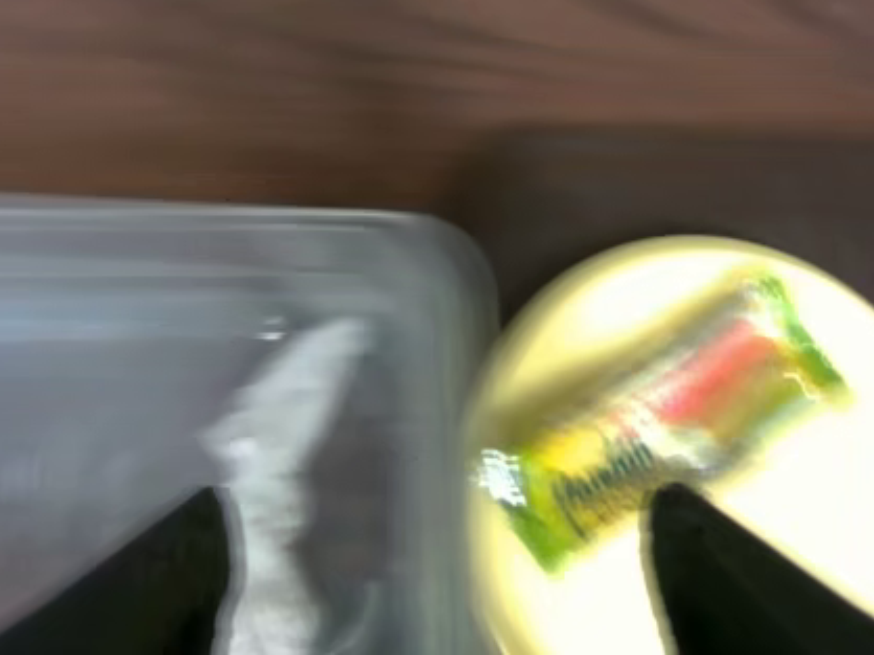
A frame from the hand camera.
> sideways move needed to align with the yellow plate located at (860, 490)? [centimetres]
Right 16 centimetres
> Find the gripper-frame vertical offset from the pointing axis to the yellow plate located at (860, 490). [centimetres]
Down 11 centimetres
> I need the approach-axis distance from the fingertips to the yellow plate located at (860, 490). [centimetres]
Around 12 centimetres
